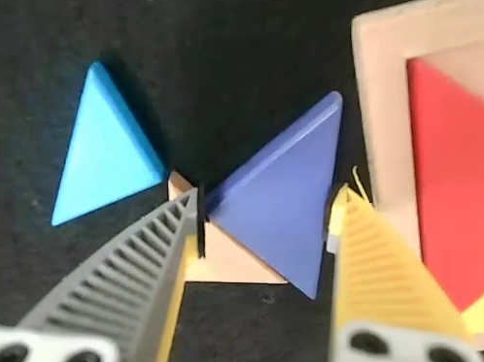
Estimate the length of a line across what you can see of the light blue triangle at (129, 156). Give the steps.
Physical size: about 2.4 cm
Endpoints: (70, 142), (163, 165)
Size in pixels = sqrt((163 - 70)^2 + (165 - 142)^2) = 96 px
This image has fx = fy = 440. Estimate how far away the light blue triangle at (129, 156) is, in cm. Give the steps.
Depth = focal length * physical size / size in pixels = 440 * 2.4 / 96 = 11.0 cm
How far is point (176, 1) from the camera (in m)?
0.10
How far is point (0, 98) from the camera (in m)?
0.11
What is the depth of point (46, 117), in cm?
11.3
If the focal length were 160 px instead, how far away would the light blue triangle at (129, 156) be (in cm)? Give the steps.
Depth = focal length * physical size / size in pixels = 160 * 2.4 / 96 = 4.0 cm
